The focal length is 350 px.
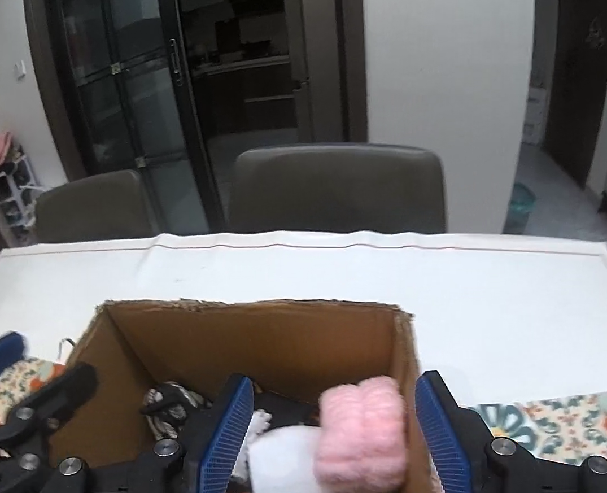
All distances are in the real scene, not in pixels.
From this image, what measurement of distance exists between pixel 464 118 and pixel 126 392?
4.210 ft

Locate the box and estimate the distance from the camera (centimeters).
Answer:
(260, 334), 24.0 centimeters

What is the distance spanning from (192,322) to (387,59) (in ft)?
3.736

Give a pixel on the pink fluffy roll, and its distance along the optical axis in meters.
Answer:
(362, 434), 0.168 meters

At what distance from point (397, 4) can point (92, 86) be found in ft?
4.666

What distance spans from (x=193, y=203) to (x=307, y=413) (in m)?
1.656

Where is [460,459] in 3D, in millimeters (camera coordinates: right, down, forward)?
(39, 53, 69)

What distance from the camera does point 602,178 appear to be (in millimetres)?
1777

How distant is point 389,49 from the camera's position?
1.036 metres

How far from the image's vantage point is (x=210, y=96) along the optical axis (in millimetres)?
3198

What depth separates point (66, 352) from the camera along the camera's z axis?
40.9 centimetres

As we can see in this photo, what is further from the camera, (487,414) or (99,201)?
(99,201)

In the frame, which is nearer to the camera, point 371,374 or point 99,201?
point 371,374

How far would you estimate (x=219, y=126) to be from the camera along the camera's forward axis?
3.365m

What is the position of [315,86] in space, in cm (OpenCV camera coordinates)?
(3.9, -68.6, 137.7)

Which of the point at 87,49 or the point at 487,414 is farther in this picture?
the point at 87,49

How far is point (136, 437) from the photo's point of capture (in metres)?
0.256

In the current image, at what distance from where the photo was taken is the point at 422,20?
0.944m

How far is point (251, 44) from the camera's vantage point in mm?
3110
